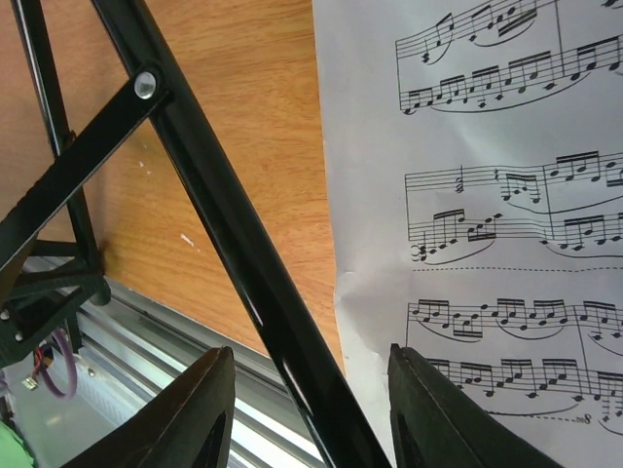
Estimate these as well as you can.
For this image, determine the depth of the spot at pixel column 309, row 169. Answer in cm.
I'd estimate 16.8cm.

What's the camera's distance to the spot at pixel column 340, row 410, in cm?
Depth: 8.0cm.

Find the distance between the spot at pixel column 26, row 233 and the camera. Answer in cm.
About 13.3cm from the camera.

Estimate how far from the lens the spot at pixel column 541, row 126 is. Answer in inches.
It's roughly 4.2in from the lens.

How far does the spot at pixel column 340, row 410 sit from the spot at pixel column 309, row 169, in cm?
Approximately 10.9cm.

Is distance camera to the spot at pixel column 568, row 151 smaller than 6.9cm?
no

